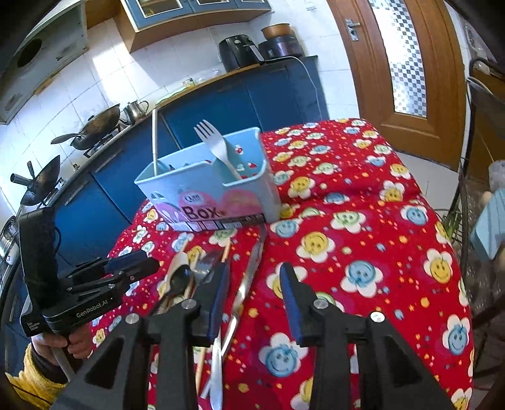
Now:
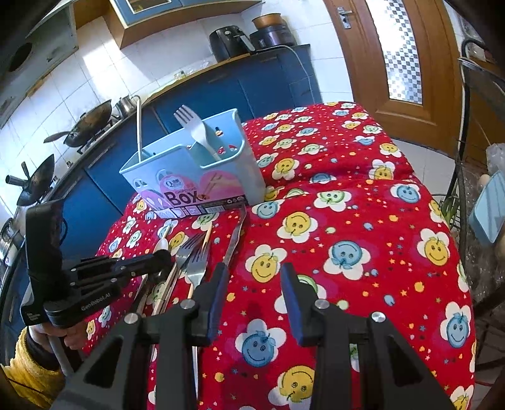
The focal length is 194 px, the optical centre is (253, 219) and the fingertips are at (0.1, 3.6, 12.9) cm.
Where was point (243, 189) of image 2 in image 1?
[262, 207]
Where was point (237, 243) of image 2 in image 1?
[259, 262]
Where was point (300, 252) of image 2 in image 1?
[319, 270]
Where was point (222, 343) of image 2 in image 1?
[246, 356]
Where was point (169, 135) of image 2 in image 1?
[187, 149]
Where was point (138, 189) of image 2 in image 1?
[153, 200]
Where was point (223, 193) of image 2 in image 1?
[242, 211]
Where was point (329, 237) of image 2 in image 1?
[346, 257]
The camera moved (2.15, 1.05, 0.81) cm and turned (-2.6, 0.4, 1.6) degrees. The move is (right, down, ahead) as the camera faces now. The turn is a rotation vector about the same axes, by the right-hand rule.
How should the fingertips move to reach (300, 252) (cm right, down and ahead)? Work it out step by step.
Match in image 1: (319, 270)
Lens distortion: too large to triangulate
Estimated depth ≈ 16.7 cm
Right of the camera ≈ 4.2 cm
Down from the camera ≈ 2.9 cm
From the fingertips = (right, down, depth) − fingertips = (4.2, 2.9, 16.7) − (0.1, 3.6, 12.9) = (4.1, -0.7, 3.8) cm
Between the fingers? no
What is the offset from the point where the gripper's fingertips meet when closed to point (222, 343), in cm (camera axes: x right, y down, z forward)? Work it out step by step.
Match in image 1: (246, 356)
Lens distortion: too large to triangulate
Estimated depth ≈ 13.5 cm
Right of the camera ≈ -2.5 cm
Down from the camera ≈ 10.3 cm
From the fingertips = (right, down, depth) − fingertips = (-2.5, 10.3, 13.5) − (0.1, 3.6, 12.9) = (-2.6, 6.7, 0.6) cm
Between the fingers? no
